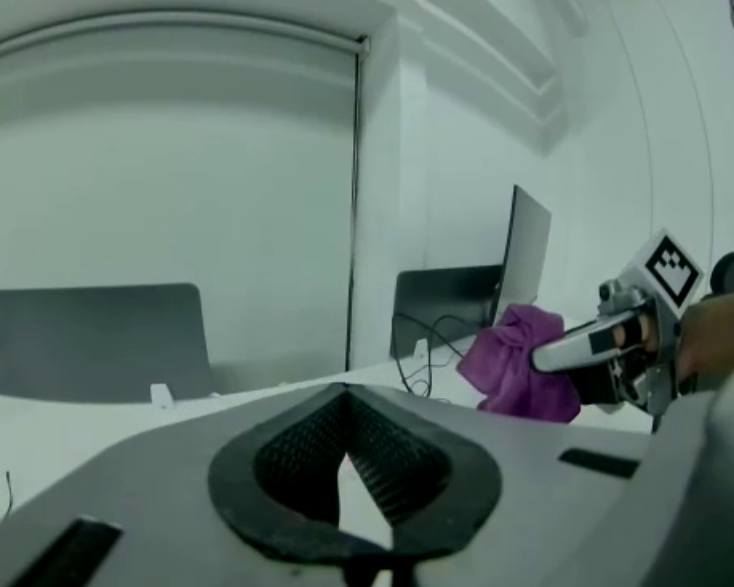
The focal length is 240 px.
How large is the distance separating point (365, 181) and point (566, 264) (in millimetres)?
1127

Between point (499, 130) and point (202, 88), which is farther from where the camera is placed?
point (499, 130)

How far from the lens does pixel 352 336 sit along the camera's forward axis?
0.865 metres

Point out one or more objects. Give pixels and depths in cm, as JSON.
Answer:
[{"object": "cloth", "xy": [517, 363], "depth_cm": 21.8}]

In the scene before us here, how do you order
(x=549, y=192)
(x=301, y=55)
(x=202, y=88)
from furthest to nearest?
(x=549, y=192) > (x=301, y=55) > (x=202, y=88)

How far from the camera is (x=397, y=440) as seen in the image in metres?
0.070

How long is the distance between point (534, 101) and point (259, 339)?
1682 mm

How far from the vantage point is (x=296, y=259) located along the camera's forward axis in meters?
0.698

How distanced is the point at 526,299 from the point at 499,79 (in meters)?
0.915

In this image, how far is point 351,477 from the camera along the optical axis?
0.314 meters

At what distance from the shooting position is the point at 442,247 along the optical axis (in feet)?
2.332

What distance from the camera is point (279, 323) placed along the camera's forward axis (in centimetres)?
72.1

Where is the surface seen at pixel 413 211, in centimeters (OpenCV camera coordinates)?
(12.6, -21.5, 61.4)

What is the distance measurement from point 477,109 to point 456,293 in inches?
26.14

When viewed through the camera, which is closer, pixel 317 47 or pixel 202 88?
pixel 202 88

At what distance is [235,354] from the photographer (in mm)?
670

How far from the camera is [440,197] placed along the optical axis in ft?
2.190

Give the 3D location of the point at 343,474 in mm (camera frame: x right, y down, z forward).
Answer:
(-29, 261, 308)
